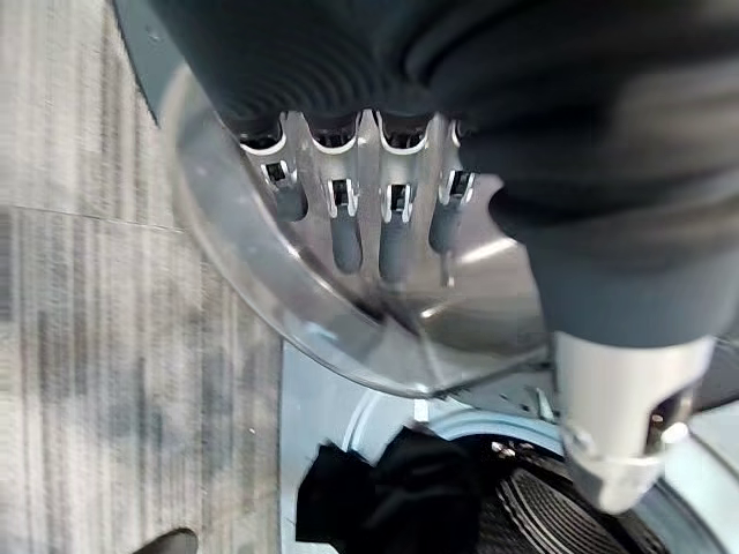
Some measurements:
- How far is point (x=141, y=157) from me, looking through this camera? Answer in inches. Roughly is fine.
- ~18 in
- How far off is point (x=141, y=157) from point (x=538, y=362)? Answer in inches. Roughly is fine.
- ~20 in
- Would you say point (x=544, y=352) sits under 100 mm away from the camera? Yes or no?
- no
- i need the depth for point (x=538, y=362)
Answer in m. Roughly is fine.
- ~0.24 m
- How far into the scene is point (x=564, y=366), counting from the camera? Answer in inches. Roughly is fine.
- ~3 in
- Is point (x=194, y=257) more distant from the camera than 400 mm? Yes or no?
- yes
